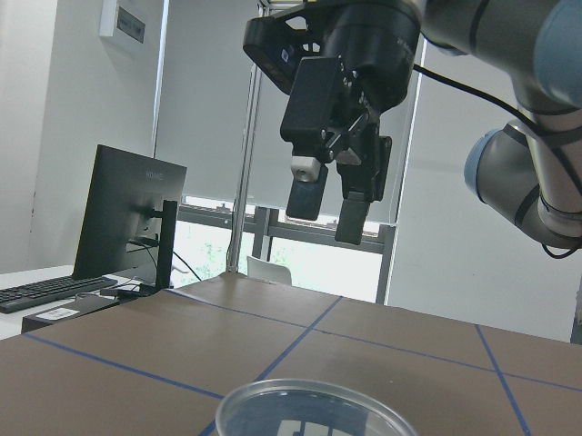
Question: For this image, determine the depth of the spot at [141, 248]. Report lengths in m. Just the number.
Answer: 1.211

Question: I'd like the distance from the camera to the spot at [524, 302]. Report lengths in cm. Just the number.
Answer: 221.6

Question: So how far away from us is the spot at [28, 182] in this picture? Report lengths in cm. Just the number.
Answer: 206.5

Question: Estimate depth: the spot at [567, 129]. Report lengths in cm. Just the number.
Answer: 38.9

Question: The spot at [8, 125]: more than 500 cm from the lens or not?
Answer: no

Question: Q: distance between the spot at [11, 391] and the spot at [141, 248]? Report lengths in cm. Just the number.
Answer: 70.3

